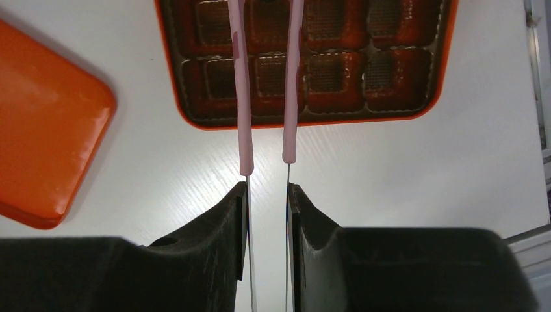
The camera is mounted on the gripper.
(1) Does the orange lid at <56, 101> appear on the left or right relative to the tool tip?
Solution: From what I can see, left.
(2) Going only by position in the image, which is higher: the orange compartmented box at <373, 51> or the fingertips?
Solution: The orange compartmented box at <373, 51> is higher in the image.
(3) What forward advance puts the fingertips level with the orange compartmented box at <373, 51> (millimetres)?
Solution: About 96 millimetres along the axis.
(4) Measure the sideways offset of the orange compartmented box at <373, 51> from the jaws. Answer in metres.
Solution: I'd say 0.069 metres to the right.
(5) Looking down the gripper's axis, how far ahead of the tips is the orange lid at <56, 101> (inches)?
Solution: Roughly 4.4 inches.
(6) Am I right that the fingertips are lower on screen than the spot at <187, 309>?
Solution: No.
